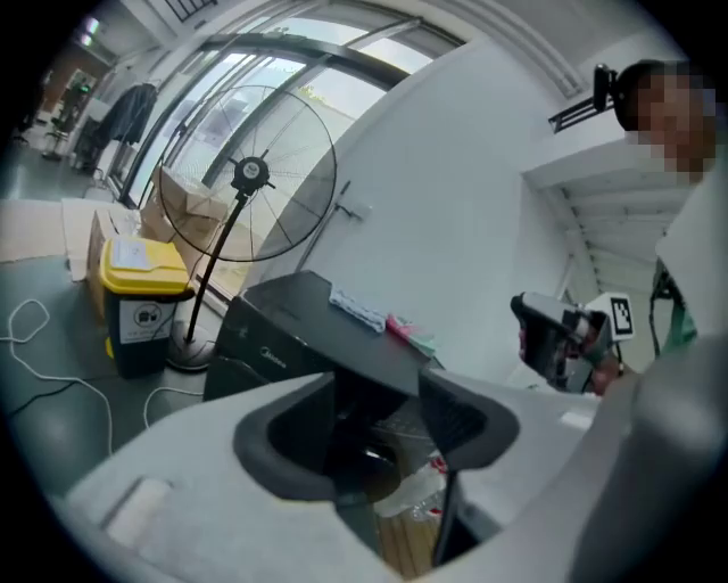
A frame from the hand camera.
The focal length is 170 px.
- What's the depth to the spot at pixel (379, 181)?
- 35.9 inches
- Could you estimate how far the spot at pixel (373, 265) is from the camera?
- 39.6 inches
- Report the depth value at the spot at pixel (367, 199).
- 36.4 inches
- If I'm looking through this camera, how far away is the spot at pixel (363, 265)?
- 39.3 inches
- What is the Euclidean distance between the spot at pixel (435, 211) and the spot at pixel (363, 265)?
- 22.3 inches
